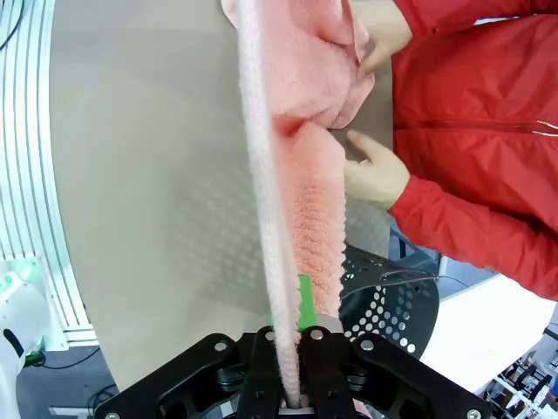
<question>Let me know how far beyond pixel (409, 30) pixel (357, 303) sits along the viewing direction.</question>
<answer>Around 10.1 inches</answer>
<question>From the viewpoint of this shot, is pixel (418, 335) under 10 inches away? Return a boolean.</question>
<answer>False</answer>
<question>Who is nearer to the camera, pixel (200, 242) or pixel (159, 114)?</question>
<answer>Pixel (159, 114)</answer>
<question>How far from the camera would you say pixel (64, 166) is?</question>
<answer>Around 16.0 inches</answer>
